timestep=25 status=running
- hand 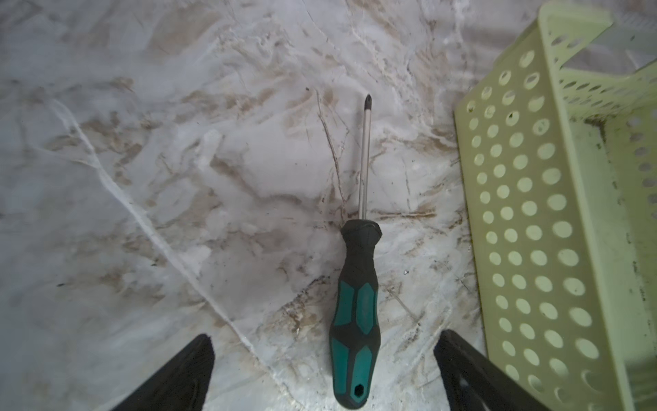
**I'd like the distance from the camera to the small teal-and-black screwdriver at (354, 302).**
5.6in

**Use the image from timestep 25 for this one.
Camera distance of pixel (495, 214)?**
6.8in

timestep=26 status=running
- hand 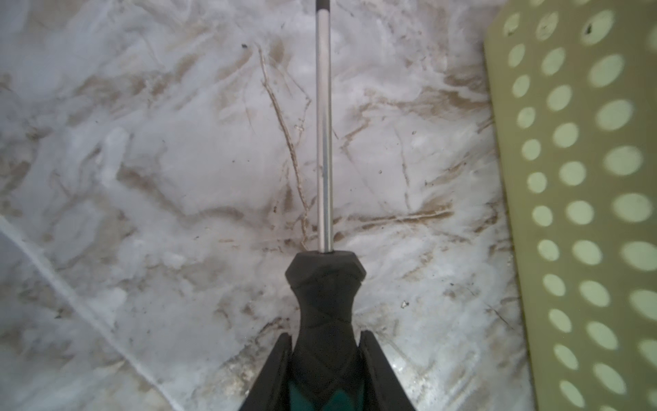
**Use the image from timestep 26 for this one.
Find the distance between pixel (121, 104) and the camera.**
4.9in

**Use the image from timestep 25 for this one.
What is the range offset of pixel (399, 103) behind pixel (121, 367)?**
2.7in

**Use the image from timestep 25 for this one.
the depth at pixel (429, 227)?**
7.5in

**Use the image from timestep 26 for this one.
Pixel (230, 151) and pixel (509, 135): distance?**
5.8in

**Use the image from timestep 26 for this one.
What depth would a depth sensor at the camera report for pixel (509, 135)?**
4.7in

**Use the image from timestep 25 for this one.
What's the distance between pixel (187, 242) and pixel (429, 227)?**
7.2in

